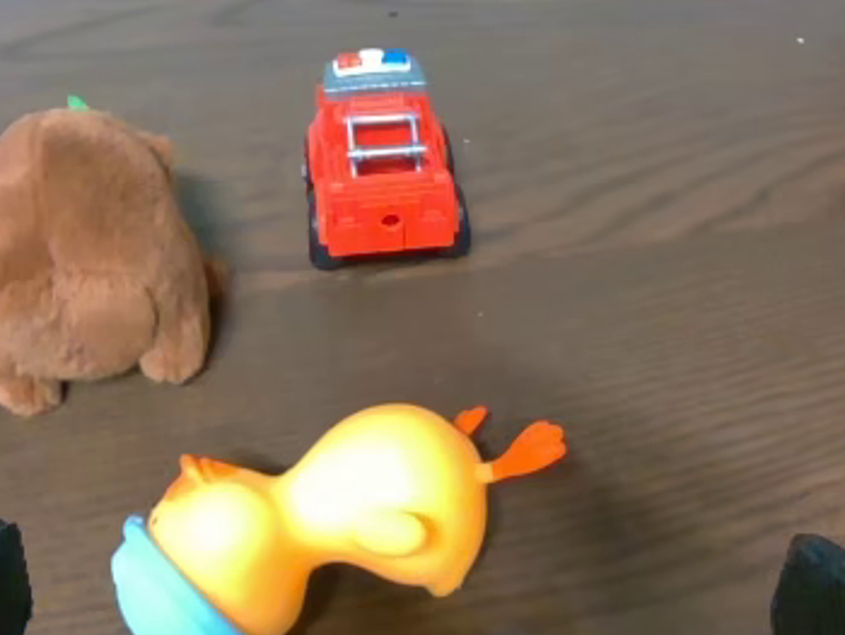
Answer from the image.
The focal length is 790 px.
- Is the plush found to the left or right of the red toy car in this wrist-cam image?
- Left.
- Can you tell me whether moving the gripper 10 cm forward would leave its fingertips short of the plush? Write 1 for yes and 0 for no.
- 1
